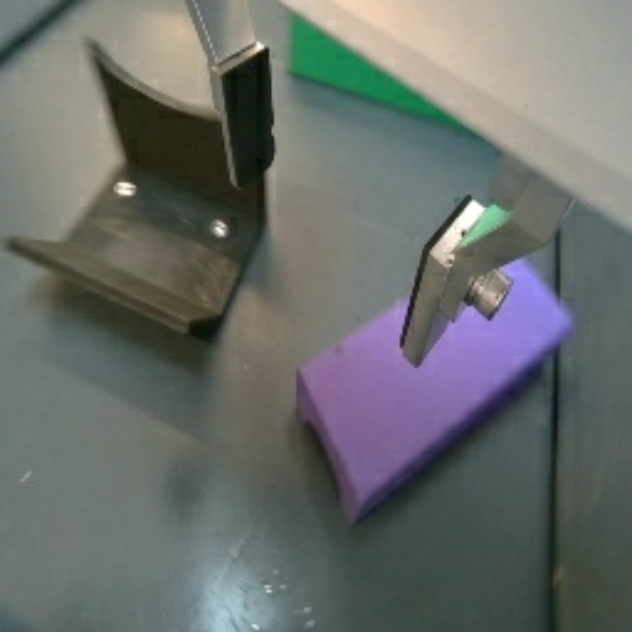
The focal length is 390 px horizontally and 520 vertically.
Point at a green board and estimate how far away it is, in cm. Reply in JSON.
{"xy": [317, 55], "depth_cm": 34.9}
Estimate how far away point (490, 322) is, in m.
0.214
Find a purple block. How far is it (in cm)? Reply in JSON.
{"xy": [378, 418], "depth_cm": 18.6}
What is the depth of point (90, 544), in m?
0.188
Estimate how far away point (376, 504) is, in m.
0.190
